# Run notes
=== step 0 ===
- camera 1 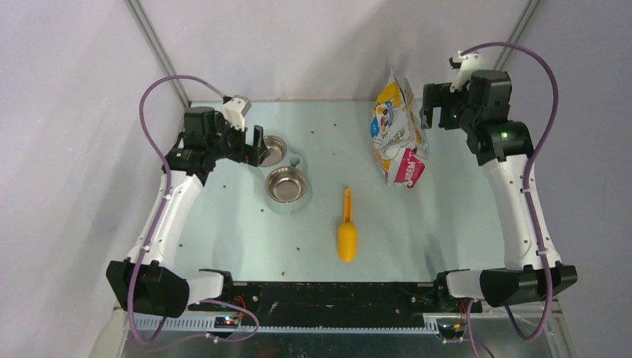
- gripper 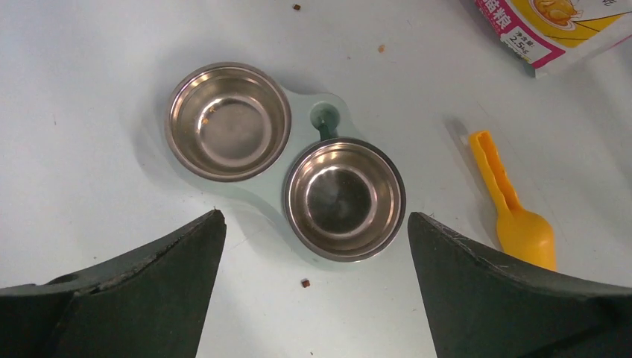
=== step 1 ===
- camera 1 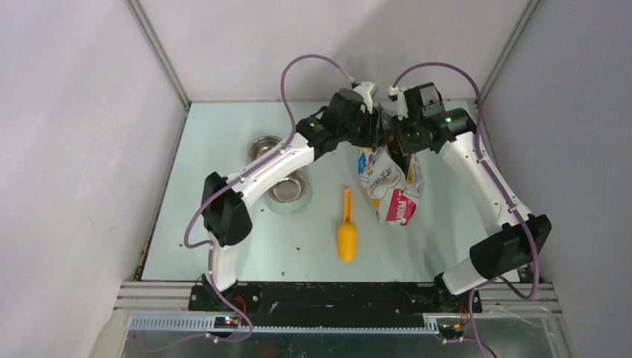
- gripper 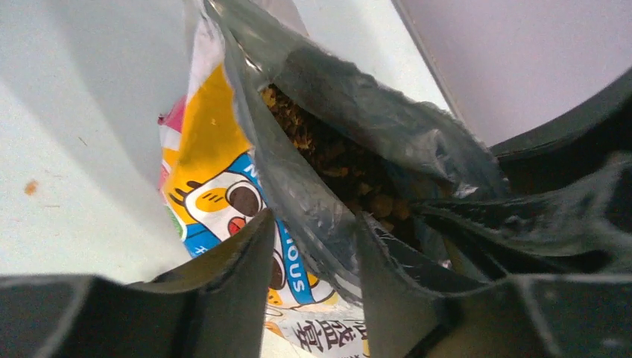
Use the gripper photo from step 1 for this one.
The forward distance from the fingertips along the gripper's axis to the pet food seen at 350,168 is 10.3 centimetres.
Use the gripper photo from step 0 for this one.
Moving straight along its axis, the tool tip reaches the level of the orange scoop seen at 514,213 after 13.9 centimetres.
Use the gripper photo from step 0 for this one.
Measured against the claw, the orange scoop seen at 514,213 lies right.
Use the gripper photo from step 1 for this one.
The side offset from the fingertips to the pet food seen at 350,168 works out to 3.1 centimetres to the right.
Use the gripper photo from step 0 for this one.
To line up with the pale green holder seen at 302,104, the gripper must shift left.
